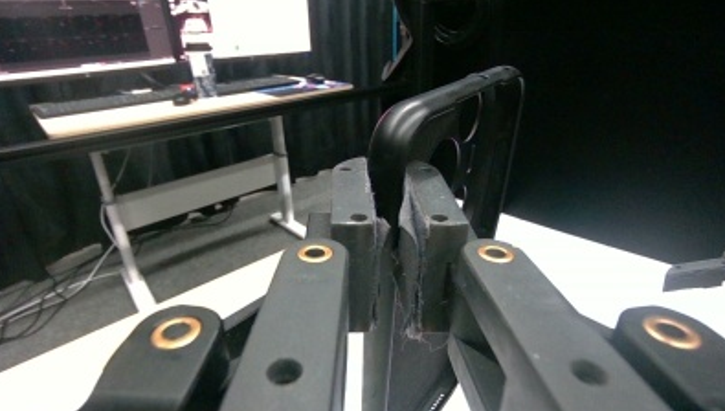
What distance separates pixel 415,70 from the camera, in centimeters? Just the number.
147
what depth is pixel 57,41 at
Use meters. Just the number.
1.27
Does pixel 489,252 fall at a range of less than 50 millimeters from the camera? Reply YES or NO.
NO
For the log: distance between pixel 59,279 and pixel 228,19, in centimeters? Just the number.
134
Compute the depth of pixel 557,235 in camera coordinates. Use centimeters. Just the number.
58
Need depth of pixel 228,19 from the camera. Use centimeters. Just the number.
155
